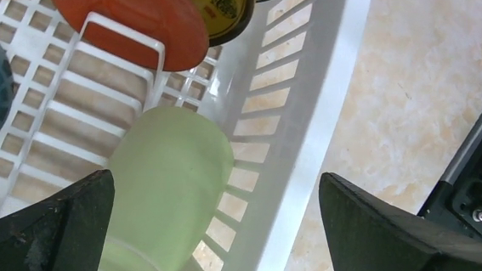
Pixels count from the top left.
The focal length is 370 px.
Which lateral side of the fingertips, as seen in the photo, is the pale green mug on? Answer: Left
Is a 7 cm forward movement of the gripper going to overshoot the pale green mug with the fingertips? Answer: Yep
